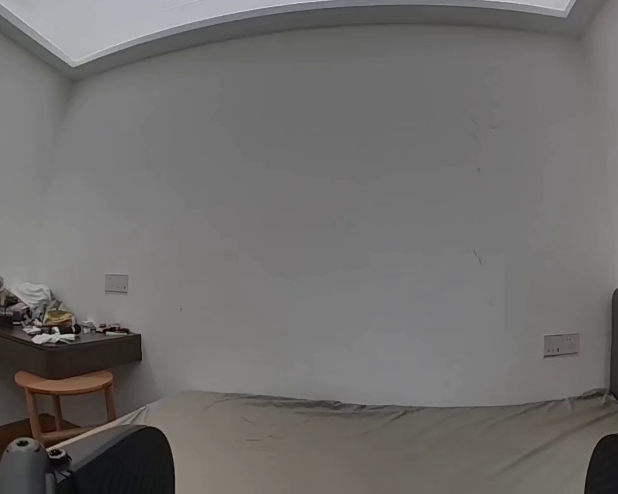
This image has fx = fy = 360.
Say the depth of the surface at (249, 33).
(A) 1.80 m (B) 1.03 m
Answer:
A
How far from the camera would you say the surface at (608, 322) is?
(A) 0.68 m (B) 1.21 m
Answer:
B
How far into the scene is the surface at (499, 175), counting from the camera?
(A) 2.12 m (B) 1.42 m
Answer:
B
